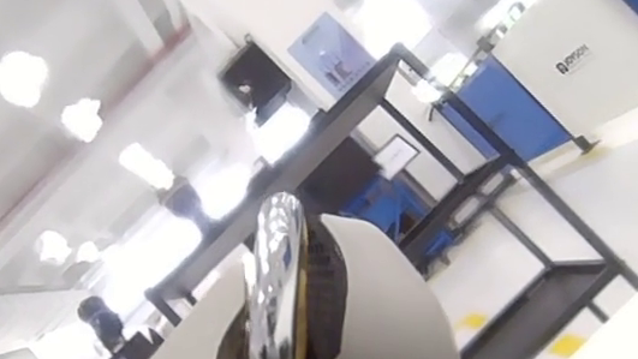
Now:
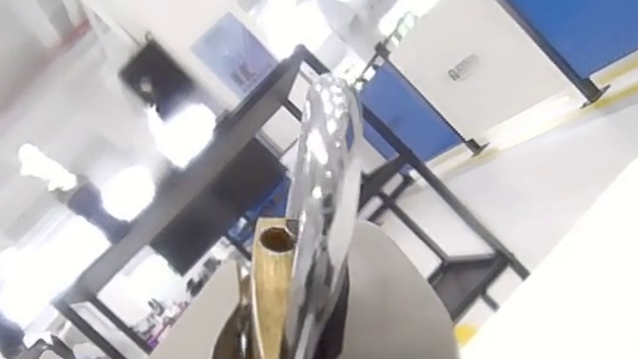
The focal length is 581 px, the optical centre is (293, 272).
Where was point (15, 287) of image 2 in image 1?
[117, 280]
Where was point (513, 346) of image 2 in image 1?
out of view
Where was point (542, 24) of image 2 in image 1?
out of view
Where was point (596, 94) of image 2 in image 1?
out of view
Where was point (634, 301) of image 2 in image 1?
out of view
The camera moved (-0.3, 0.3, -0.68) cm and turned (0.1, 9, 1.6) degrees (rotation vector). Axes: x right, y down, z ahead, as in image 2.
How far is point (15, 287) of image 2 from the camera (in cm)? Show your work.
In image 1: (117, 280)
Lens distortion: small
Without the rotation = (117, 280) rotated by (-0.1, -9, -1.6) degrees = (12, 288)
Shift in x = 12 − 15 = -3 px, too small to triangulate
Depth ≈ 558.2 cm
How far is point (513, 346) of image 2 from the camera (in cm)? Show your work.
In image 1: out of view, so can't triangulate
Depth ≈ 56.3 cm
